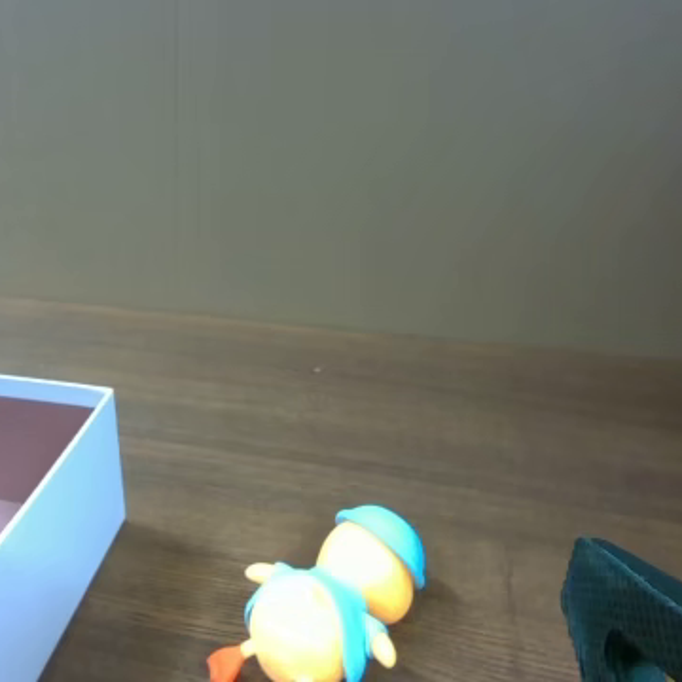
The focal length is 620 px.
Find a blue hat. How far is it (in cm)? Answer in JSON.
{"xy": [370, 518], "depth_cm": 31.2}
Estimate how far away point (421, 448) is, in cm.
44.9
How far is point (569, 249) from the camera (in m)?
0.566
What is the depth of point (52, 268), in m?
0.670
